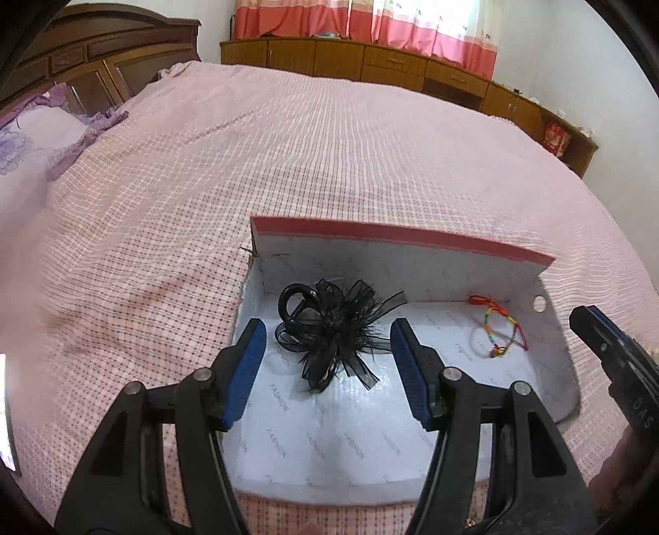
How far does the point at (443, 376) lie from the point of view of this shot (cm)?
Estimated at 7.1 cm.
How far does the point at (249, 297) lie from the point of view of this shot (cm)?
Estimated at 17.2 cm.
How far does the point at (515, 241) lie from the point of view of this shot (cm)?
Estimated at 29.2 cm.
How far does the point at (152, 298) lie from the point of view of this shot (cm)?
Estimated at 18.2 cm.
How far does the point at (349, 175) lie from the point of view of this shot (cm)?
Estimated at 34.1 cm.
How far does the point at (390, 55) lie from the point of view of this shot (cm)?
Estimated at 143.1 cm.
